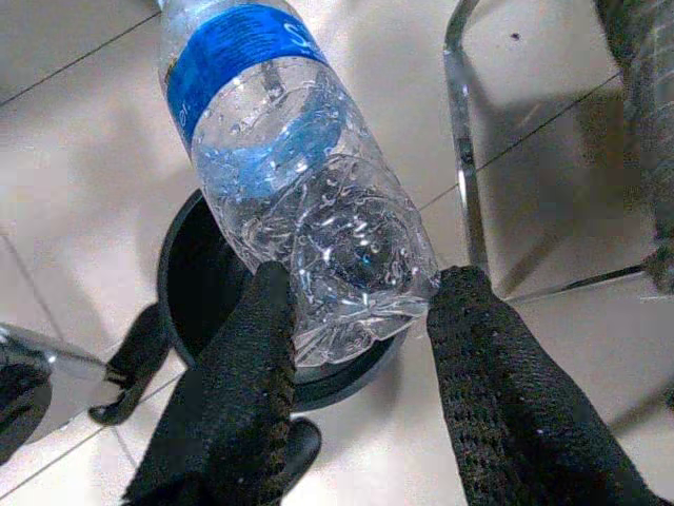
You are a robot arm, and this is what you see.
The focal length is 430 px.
> Which object has the greater depth, the surface at (181, 280) or the surface at (274, 121)?
[A] the surface at (274, 121) [B] the surface at (181, 280)
[B]
> Tell me whether the surface at (488, 295) is closer to the camera than the surface at (114, 138).
[A] Yes [B] No
[A]
> From where this photo was taken, how far away is the surface at (47, 310)?
[A] 61.8 cm [B] 115.6 cm
[A]
